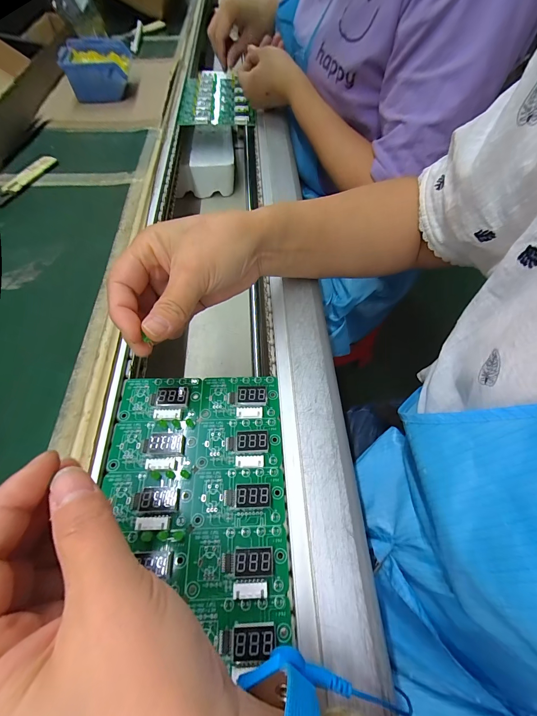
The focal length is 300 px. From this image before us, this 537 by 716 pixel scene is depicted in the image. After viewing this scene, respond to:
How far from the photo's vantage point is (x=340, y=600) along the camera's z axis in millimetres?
173

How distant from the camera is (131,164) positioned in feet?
1.297

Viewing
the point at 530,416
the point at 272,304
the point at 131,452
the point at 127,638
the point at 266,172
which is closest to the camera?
the point at 127,638

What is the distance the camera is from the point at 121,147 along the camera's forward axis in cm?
41.6

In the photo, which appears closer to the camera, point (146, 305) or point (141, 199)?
point (146, 305)

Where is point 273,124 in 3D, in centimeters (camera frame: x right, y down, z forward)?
(0.8, -38.1, 48.9)

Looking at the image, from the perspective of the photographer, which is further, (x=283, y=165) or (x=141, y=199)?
(x=283, y=165)

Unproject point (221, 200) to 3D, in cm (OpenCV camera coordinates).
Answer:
(-9.1, -30.6, 57.9)

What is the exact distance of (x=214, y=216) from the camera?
206 millimetres

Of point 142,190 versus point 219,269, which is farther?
point 142,190

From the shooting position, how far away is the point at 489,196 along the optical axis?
0.698 feet

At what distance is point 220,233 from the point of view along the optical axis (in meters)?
0.204

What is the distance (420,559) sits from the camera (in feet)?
0.919

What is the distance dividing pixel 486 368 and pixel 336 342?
445 millimetres

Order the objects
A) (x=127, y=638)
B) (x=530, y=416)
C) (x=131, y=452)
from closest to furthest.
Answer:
1. (x=127, y=638)
2. (x=530, y=416)
3. (x=131, y=452)

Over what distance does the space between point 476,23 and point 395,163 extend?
12.0cm

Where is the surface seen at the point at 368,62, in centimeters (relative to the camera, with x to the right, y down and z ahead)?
(12.0, -35.6, 36.1)

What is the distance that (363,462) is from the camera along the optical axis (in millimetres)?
342

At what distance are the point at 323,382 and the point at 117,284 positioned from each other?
0.538 feet

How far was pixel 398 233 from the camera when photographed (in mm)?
281

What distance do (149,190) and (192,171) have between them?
0.655 ft

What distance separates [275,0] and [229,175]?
0.270m

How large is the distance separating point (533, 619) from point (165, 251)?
30.0 centimetres
